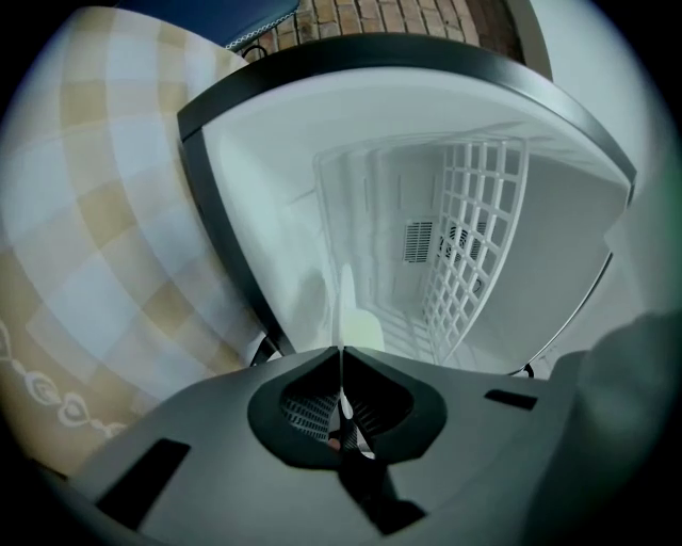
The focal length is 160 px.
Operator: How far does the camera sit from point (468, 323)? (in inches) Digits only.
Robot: 7.0
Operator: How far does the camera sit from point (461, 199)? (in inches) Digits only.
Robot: 6.9
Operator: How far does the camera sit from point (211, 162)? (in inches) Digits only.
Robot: 2.7
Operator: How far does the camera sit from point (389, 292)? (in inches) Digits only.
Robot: 15.0
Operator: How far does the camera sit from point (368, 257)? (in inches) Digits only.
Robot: 13.1
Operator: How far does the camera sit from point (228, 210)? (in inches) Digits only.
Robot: 3.4
